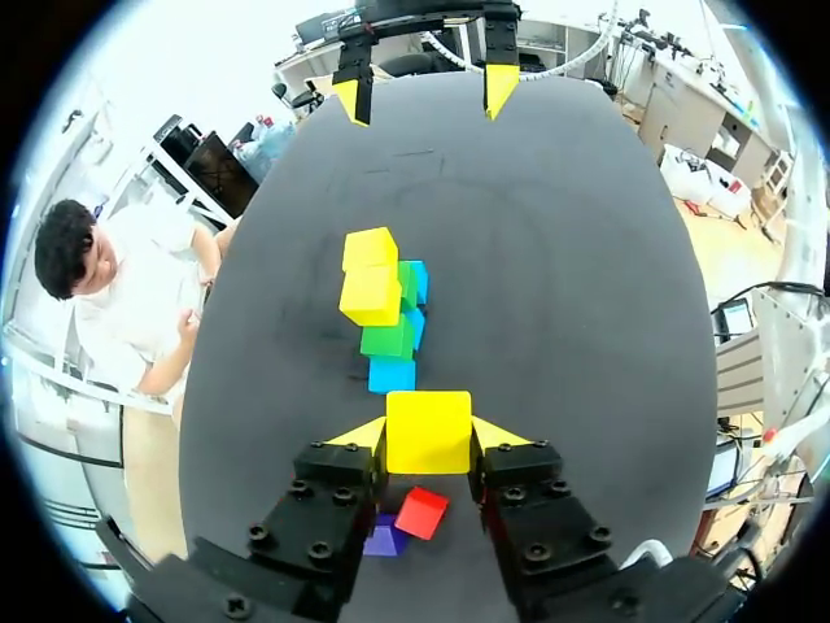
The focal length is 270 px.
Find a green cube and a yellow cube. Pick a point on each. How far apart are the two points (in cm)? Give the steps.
Green cube: pixel (407, 278), depth ≈ 19.8 cm
Yellow cube: pixel (428, 422), depth ≈ 9.4 cm
Gap in the image plane ≈ 6.8 cm
Depth gap = 19.8 − 9.4 = 10.4 cm
Total distance = √(gap in the image plane² + depth gap²) = √(6.8² + 10.4²) = 12.4 cm
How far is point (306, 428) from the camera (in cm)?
22.8
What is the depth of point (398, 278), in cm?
19.7
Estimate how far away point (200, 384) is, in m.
0.270
